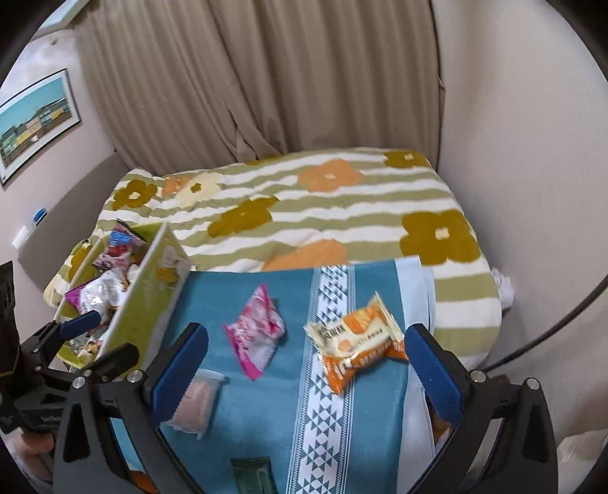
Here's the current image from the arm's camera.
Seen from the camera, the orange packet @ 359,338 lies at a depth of 25 centimetres.
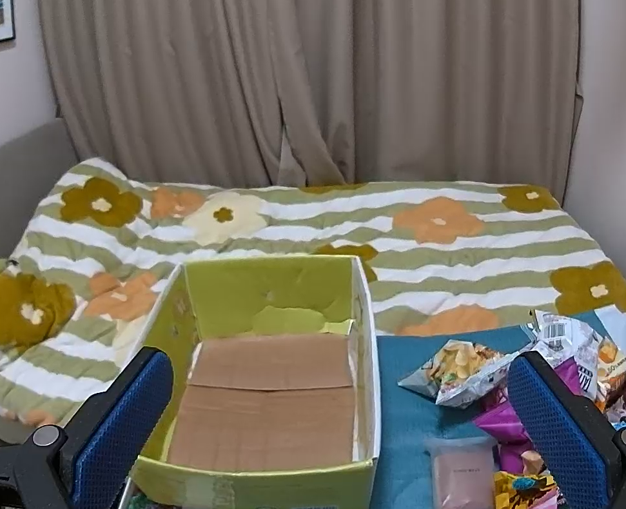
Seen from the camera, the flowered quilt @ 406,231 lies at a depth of 122 centimetres.
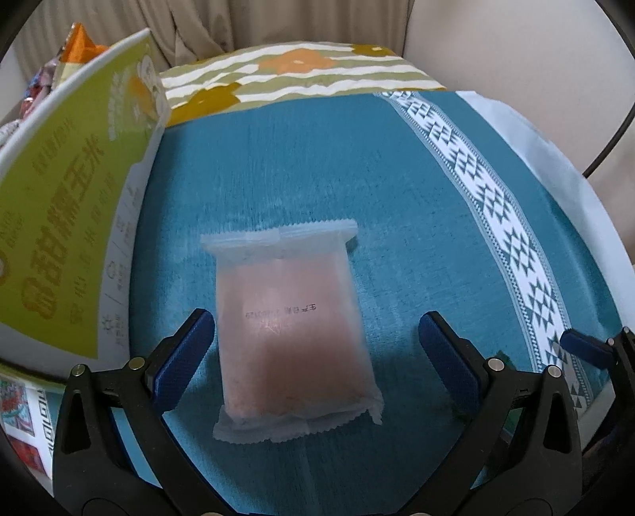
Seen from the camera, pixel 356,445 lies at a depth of 10 centimetres.
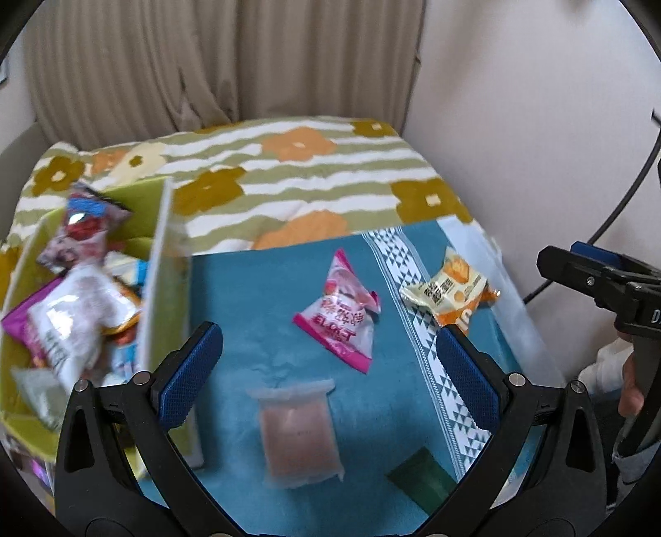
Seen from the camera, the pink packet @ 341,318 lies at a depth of 27 centimetres.
